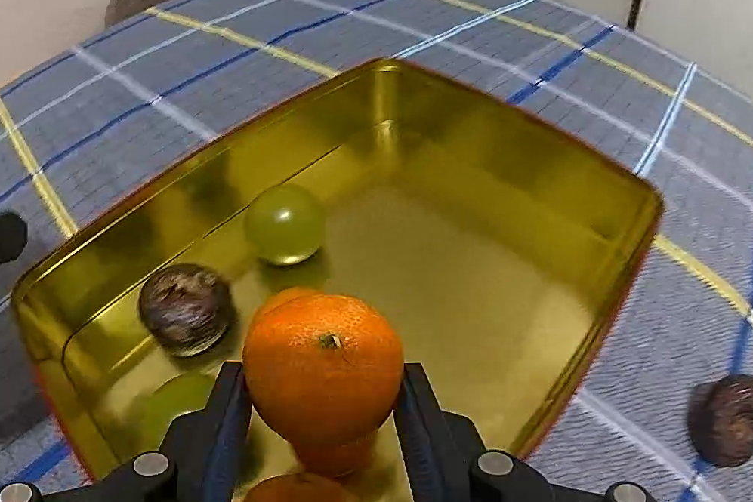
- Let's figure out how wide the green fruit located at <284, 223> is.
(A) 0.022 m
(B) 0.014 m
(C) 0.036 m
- (C) 0.036 m
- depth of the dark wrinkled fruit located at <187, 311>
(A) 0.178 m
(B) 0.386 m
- (A) 0.178 m
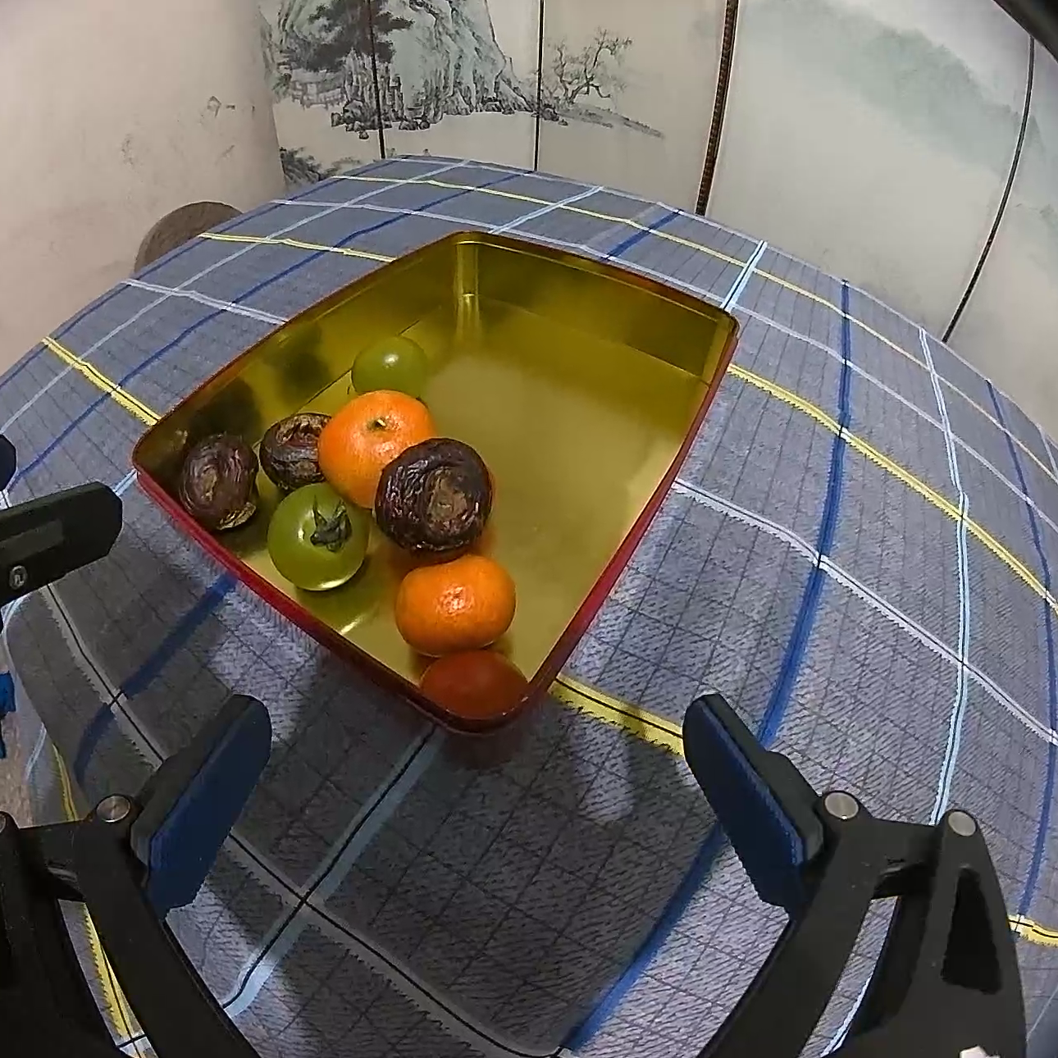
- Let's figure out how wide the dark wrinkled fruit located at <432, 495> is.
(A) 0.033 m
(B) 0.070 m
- (A) 0.033 m
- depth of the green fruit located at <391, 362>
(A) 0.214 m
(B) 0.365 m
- (A) 0.214 m
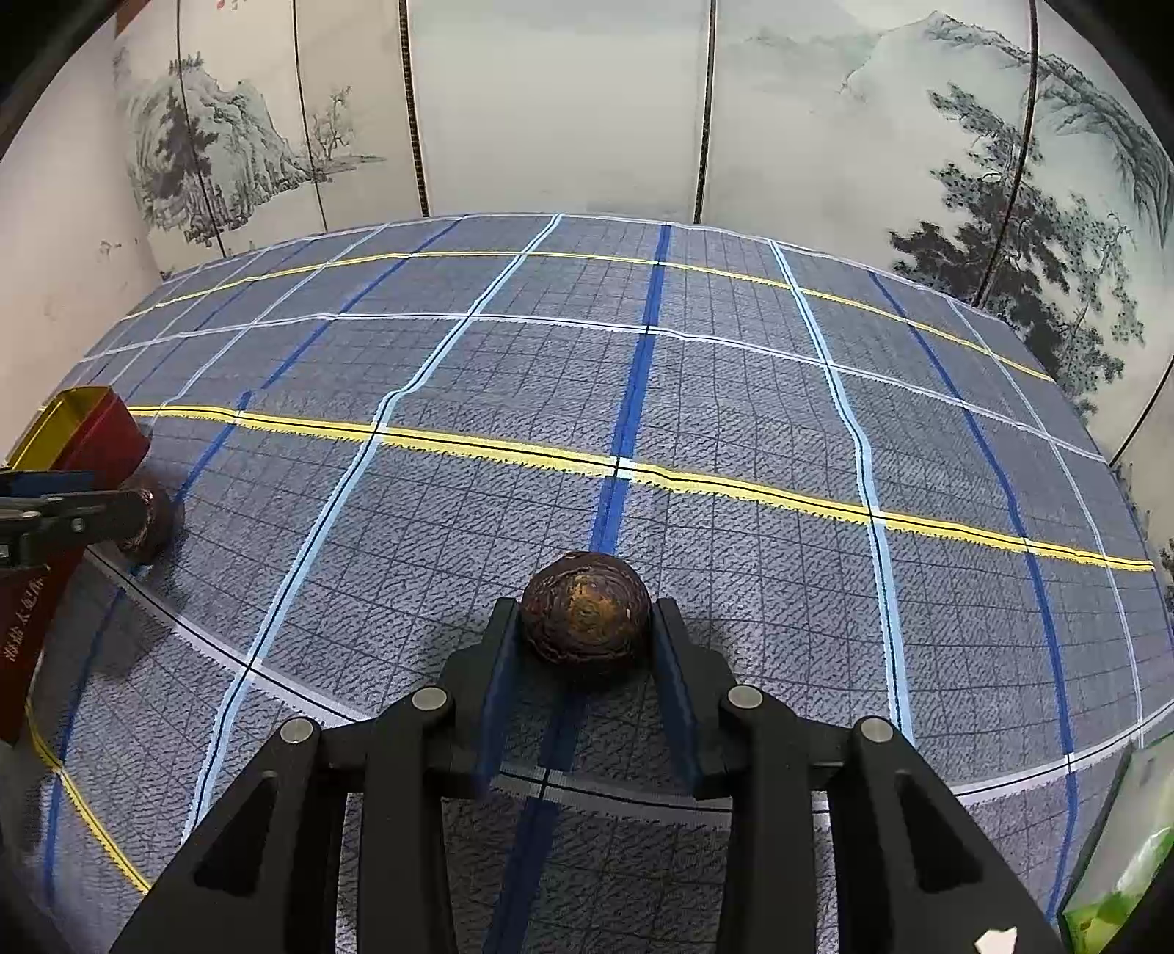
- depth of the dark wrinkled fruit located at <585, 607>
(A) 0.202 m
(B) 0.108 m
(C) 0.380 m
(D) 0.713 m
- (B) 0.108 m
